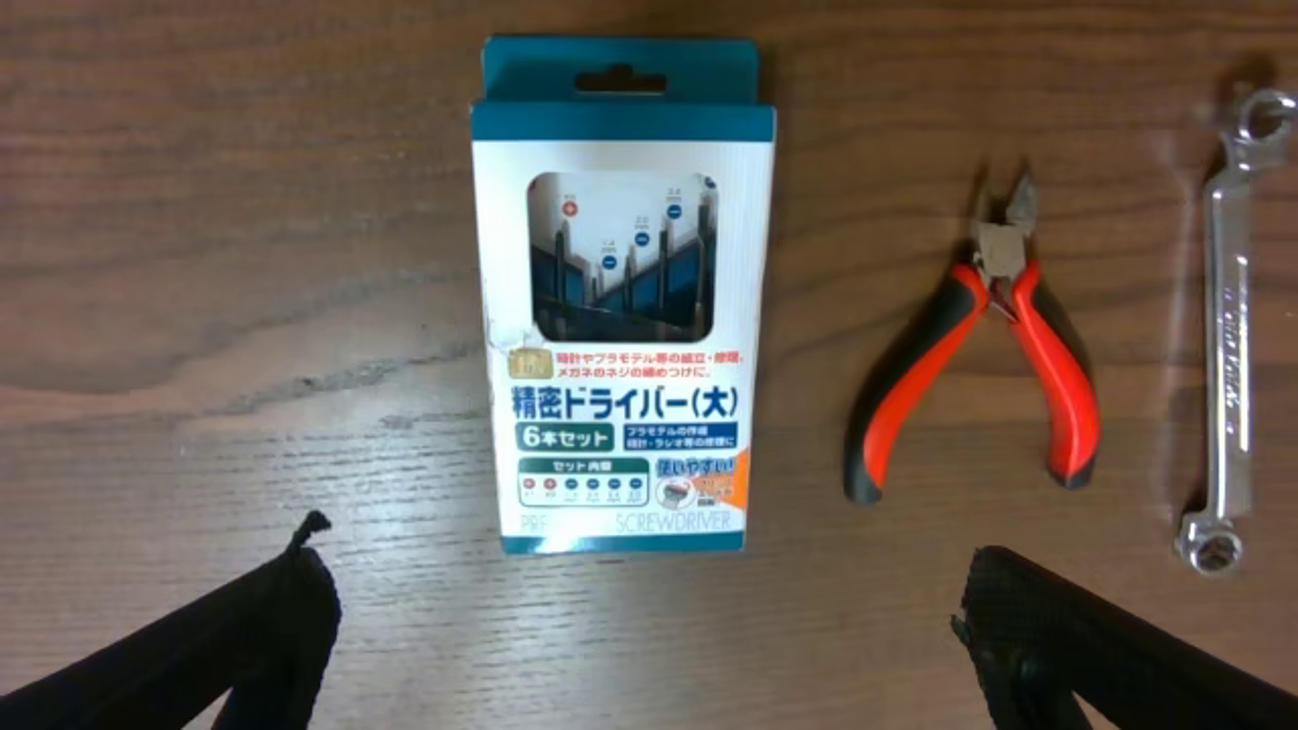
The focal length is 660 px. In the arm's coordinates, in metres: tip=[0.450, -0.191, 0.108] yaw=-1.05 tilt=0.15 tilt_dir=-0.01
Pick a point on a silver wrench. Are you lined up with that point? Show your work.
Silver wrench: pixel (1254, 132)
Going straight down, the gripper lands at: (618, 390)
Gap right in the picture ≈ 0.177 m
Gap up in the picture ≈ 0.070 m
Picture right, in the arm's axes = (cos(yaw), sin(yaw)) = (cos(-1.05), sin(-1.05)) = (0.498, -0.867)
Picture up, in the arm's axes = (-sin(yaw), cos(yaw)) = (0.867, 0.498)
Move = gap right × picture right + gap up × picture up = 0.177 × (0.498, -0.867) + 0.070 × (0.867, 0.498) = (0.149, -0.119) m
New position = tip + move = (0.450, -0.191) + (0.149, -0.119) = (0.599, -0.310) m
Distance to move = √(0.149² + (-0.119)²) = 0.191 m
Lined up (within 0.02 m)? 0.191 ≥ 0.02, so no
